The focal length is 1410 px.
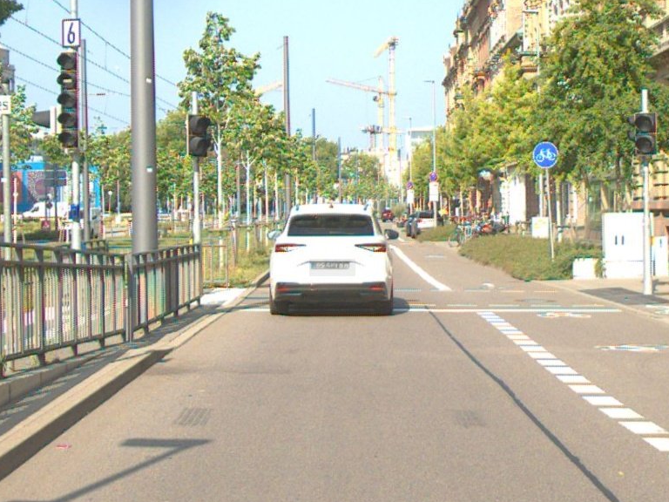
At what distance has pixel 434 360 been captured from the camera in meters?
13.9

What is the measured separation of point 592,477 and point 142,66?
11.8 meters

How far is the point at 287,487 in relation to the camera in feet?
25.3

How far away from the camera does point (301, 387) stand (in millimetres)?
12030

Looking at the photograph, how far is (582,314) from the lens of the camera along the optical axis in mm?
20054

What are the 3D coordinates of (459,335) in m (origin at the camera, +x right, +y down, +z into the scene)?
(1.49, 0.97, 16.81)

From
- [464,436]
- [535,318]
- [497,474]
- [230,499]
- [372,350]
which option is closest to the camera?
[230,499]

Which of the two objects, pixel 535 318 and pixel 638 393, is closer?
pixel 638 393

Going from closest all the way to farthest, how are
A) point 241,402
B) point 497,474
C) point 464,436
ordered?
point 497,474, point 464,436, point 241,402

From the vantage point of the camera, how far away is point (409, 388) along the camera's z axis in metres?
11.9

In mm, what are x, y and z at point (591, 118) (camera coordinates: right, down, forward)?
(6089, -2990, 33099)

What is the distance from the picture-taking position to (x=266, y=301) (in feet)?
76.7

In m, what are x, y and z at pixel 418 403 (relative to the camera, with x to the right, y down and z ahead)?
(0.65, 1.13, 10.98)

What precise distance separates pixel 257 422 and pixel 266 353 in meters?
4.82

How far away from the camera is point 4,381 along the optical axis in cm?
1003

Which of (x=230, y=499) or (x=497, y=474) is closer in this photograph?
(x=230, y=499)

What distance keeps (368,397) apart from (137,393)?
74.6 inches

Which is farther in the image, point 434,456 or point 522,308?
point 522,308

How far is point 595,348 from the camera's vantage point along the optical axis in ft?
50.2

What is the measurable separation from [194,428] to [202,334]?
24.4 feet

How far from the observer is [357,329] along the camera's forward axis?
17.6 metres

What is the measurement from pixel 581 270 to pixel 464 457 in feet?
81.5

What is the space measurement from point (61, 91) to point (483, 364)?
930cm
